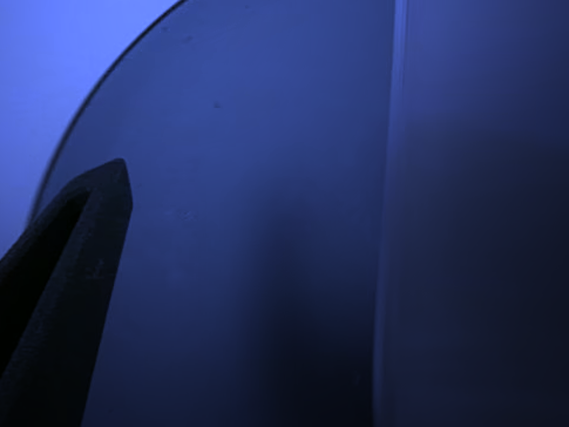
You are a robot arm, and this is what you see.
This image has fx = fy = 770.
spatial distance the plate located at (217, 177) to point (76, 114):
0.06 m.
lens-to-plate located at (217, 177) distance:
0.24 m.
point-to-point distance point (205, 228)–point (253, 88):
0.05 m.
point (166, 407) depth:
0.20 m.
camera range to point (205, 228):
0.23 m.
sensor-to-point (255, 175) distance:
0.24 m.
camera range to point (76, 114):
0.25 m.
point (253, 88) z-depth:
0.25 m.
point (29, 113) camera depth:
0.27 m.
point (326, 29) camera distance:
0.25 m.
